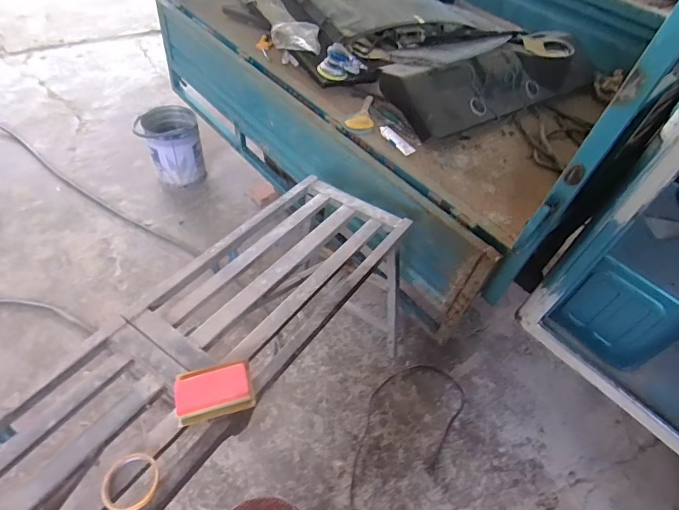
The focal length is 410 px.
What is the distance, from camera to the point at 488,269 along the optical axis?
3.799 feet

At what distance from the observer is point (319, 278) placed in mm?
1030

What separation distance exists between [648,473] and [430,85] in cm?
156.2

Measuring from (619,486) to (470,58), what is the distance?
1634 millimetres

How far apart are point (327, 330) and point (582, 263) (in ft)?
3.245

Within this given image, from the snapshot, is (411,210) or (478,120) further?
(478,120)

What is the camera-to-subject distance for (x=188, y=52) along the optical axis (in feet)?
6.889

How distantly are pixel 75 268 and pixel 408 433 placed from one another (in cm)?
158.9

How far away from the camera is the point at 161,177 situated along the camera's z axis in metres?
2.198

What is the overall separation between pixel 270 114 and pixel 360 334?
3.361ft

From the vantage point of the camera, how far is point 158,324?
35.70 inches

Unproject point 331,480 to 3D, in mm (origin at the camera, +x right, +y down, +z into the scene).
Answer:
(-27, 751, 1359)

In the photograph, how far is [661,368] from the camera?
1277mm

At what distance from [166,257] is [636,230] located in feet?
5.933

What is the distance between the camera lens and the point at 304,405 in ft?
4.935

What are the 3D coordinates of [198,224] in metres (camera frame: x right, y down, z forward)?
(-0.730, -0.158, 2.110)

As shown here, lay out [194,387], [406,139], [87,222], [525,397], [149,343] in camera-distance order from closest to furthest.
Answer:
1. [194,387]
2. [149,343]
3. [406,139]
4. [525,397]
5. [87,222]

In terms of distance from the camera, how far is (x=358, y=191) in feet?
5.042

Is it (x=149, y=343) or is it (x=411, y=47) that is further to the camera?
(x=411, y=47)

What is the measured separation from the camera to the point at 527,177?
138.3 centimetres

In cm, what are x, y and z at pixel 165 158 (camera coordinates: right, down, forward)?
(-89.5, -49.5, 209.2)

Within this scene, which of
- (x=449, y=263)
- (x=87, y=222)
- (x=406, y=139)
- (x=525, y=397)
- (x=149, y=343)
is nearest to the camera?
(x=149, y=343)

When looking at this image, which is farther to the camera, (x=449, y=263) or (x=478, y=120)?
(x=478, y=120)
